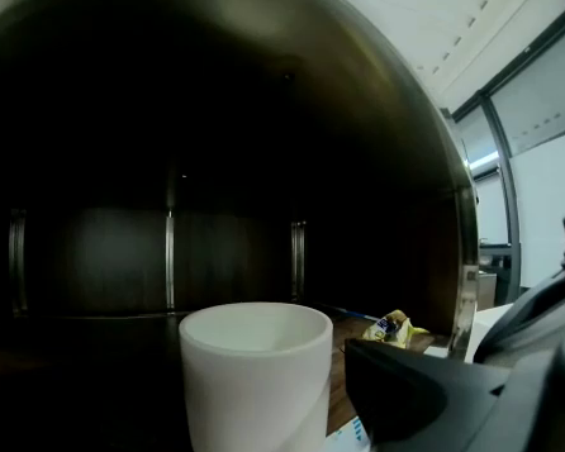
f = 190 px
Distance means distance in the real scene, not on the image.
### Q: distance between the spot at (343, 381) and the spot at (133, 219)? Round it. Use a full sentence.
In the real scene, the spot at (343, 381) and the spot at (133, 219) are separated by 47 centimeters, point to point.

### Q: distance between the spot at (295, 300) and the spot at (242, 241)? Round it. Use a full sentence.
In the real scene, the spot at (295, 300) and the spot at (242, 241) are separated by 24 centimeters, point to point.

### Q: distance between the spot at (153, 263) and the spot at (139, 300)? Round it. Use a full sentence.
In the real scene, the spot at (153, 263) and the spot at (139, 300) are separated by 9 centimeters, point to point.

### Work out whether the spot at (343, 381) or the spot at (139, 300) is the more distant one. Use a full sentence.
Of the spot at (343, 381) and the spot at (139, 300), the camera is farther from the spot at (139, 300).

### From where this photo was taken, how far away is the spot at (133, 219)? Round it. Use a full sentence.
Measured from the camera, the spot at (133, 219) is 34 centimeters away.

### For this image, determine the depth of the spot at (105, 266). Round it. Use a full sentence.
The range from the camera to the spot at (105, 266) is 29 centimeters.

